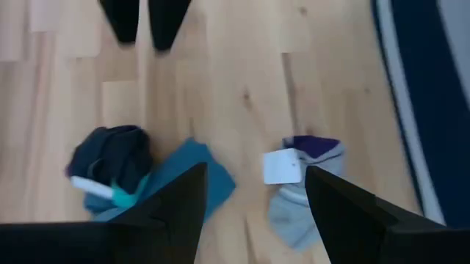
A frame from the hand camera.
<question>Estimate the distance from the fingertips to the grey sock near 292,217. (Unit: cm)</question>
<answer>15.8</answer>
<question>Which way must you shift to be aligned with the white tag near 280,167: left or right?</question>
<answer>right</answer>
<question>Would the hand remain short of the white tag near 280,167 following a 5 centimeters forward move along its axis? Reply YES or NO.</question>
<answer>YES</answer>
